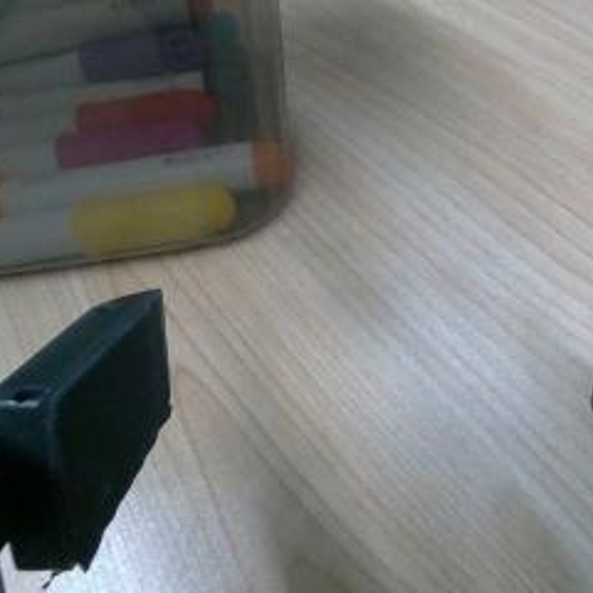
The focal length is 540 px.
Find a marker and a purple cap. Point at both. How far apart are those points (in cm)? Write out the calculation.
Marker: pixel (100, 228), depth: about 16.4 cm
Purple cap: pixel (87, 149), depth: about 16.8 cm
Offset in the image plane: about 2.6 cm
Depth offset = 16.8 - 16.4 = 0.4 cm
Straight-line distance = sqrt(offset in the image plane^2 + depth offset^2) = sqrt(2.6^2 + 0.4^2) = 2.6 cm
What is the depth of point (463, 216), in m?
0.17
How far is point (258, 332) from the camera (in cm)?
15.3
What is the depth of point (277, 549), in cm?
11.9
